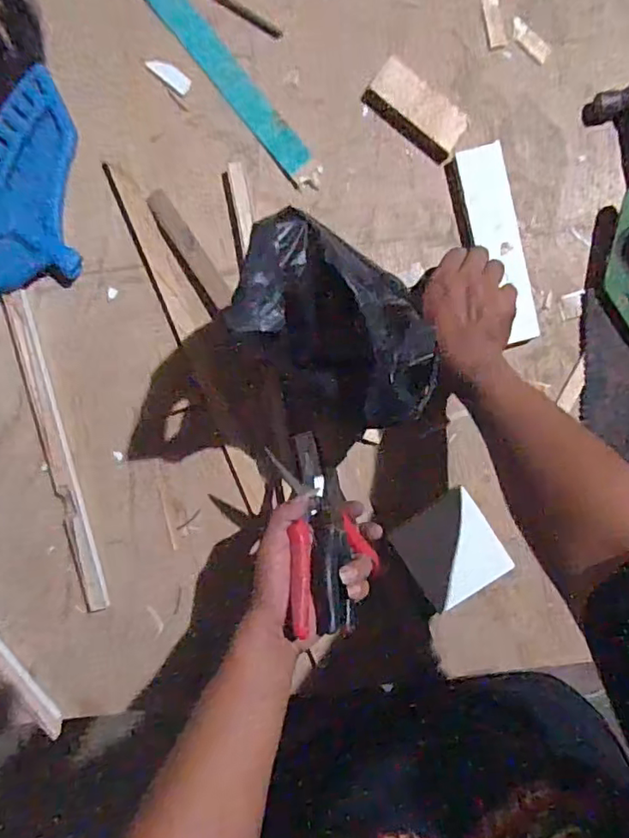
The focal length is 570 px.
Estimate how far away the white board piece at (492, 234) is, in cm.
60.3
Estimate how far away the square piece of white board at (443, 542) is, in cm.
63.3
